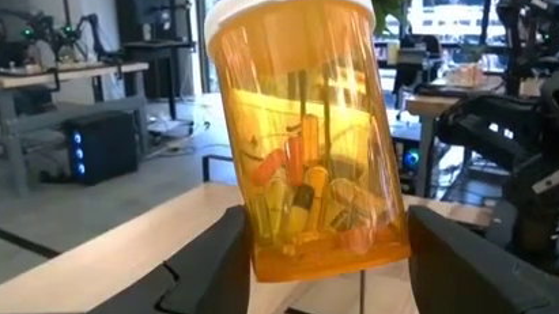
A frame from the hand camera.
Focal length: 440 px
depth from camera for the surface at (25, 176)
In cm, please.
292.1
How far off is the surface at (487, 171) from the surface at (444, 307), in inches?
121.7
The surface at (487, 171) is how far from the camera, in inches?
112.9
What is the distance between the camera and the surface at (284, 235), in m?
0.098
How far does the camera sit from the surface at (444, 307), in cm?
8.2
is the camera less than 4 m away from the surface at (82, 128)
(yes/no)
Yes
